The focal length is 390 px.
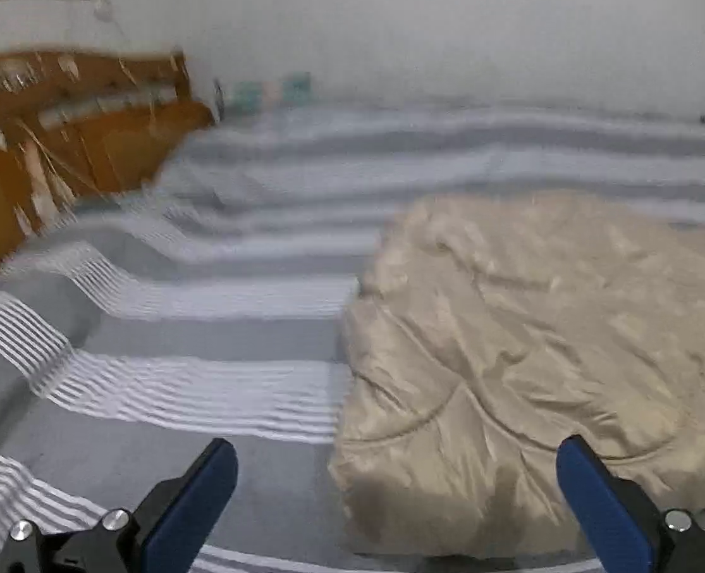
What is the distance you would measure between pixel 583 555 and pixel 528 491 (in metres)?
0.064

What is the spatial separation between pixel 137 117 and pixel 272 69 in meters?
0.574

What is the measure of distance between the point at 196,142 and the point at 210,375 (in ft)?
2.764

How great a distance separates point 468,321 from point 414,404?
0.051 metres

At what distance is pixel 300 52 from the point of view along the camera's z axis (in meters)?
1.354

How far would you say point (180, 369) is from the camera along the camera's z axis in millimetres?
342

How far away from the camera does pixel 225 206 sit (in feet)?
2.910

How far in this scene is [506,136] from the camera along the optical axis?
2.808 feet

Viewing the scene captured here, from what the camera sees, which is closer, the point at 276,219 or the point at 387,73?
the point at 276,219

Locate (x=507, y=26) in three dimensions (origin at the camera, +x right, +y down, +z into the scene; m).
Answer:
(0.573, -1.063, 1.221)

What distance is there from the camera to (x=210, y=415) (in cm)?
27.8

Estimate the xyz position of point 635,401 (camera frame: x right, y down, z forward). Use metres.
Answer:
(0.120, 0.047, 0.129)

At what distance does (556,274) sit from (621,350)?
6.1cm

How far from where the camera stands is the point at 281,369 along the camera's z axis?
32.7 cm

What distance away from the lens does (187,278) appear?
0.551 meters

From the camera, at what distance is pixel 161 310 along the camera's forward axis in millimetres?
469

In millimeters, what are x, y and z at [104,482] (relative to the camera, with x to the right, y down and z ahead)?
(-184, 132, 213)

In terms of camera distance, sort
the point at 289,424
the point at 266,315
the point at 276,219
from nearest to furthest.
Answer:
the point at 289,424
the point at 266,315
the point at 276,219

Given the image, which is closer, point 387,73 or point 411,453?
point 411,453

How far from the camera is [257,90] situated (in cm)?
139.3

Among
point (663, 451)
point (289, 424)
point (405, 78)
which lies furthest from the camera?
point (405, 78)

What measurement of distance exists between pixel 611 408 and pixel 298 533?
0.167 metres

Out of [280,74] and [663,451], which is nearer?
[663,451]
